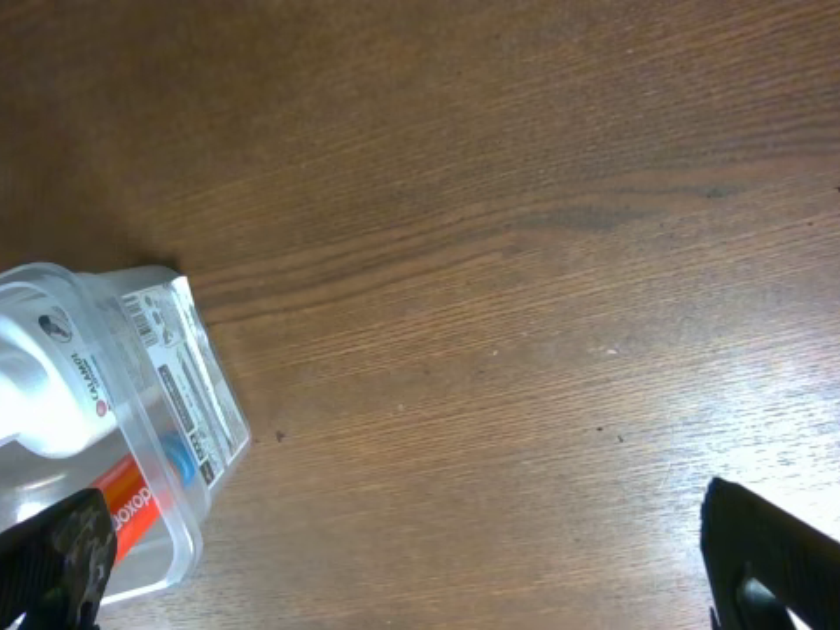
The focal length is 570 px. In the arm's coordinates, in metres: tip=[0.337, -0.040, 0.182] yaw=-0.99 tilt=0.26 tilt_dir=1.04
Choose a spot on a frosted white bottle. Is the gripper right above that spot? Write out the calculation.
Frosted white bottle: at (23, 394)
Going straight down, the gripper lands at: (433, 310)
Gap right in the picture: about -0.135 m
Gap up in the picture: about -0.012 m
Picture right, in the arm's axes = (cos(yaw), sin(yaw)) = (cos(-0.99), sin(-0.99)) = (0.549, -0.836)
Picture up, in the arm's axes = (-sin(yaw), cos(yaw)) = (0.836, 0.549)
Move = gap right * picture right + gap up * picture up = -0.135 * (0.549, -0.836) + (-0.012) * (0.836, 0.549) = (-0.084, 0.106) m
Target = tip + move = (0.337, -0.040) + (-0.084, 0.106) = (0.253, 0.066) m
Length of the move = sqrt((-0.084)^2 + 0.106^2) = 0.135 m
Lined up (within 0.02 m)? 0.135 >= 0.02, so no
